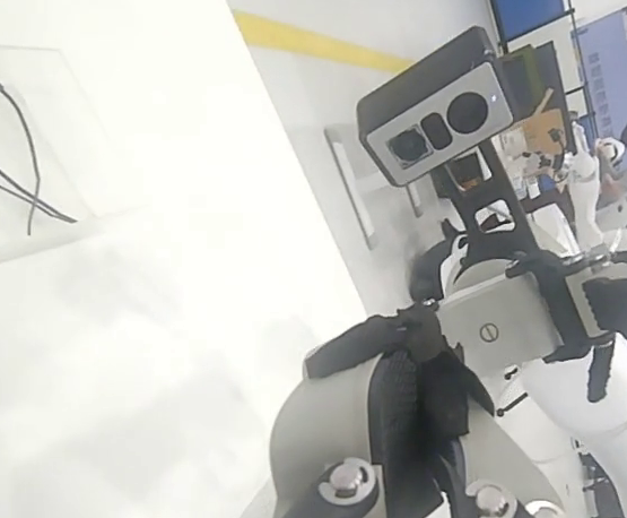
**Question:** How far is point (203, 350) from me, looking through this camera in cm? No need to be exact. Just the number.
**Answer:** 42

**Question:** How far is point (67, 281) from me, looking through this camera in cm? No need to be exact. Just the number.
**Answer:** 36

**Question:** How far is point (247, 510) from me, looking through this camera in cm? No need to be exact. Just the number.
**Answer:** 40

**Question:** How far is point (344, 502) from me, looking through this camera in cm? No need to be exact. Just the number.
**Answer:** 8

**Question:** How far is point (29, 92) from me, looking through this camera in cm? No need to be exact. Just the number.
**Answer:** 39

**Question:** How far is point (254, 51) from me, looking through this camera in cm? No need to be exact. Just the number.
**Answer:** 197

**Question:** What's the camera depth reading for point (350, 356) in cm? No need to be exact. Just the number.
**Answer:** 12

